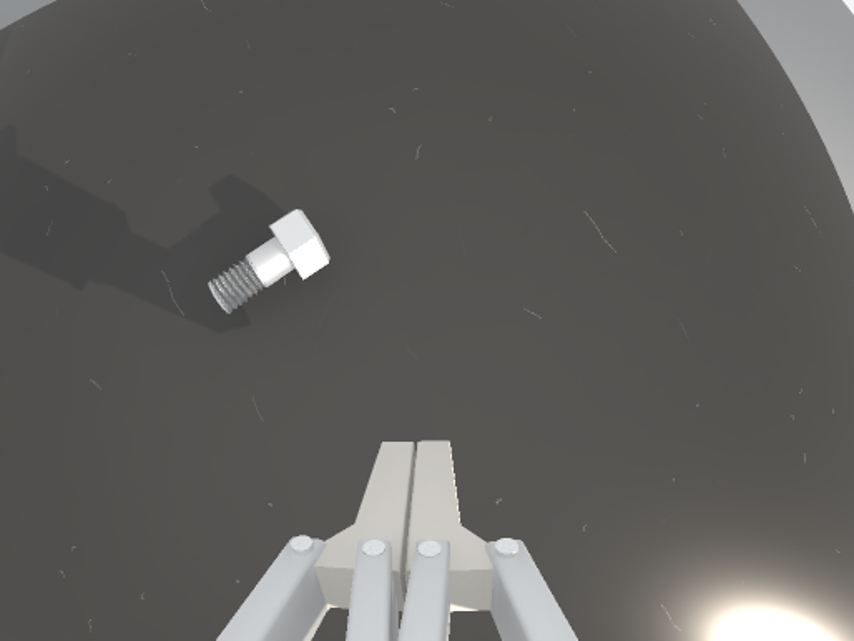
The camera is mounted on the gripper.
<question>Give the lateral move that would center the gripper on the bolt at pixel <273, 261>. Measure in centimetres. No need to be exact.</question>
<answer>6 centimetres to the left</answer>
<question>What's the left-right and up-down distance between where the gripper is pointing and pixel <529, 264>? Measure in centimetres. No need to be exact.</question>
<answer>5 centimetres to the right / 4 centimetres up</answer>
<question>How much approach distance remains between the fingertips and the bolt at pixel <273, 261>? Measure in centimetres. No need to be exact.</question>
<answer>5 centimetres</answer>
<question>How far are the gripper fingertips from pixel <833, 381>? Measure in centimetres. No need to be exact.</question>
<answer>28 centimetres</answer>
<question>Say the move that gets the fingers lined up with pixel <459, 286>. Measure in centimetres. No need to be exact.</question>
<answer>1 centimetre to the right / 4 centimetres up</answer>
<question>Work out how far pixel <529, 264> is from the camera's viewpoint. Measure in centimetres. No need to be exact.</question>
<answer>20 centimetres</answer>
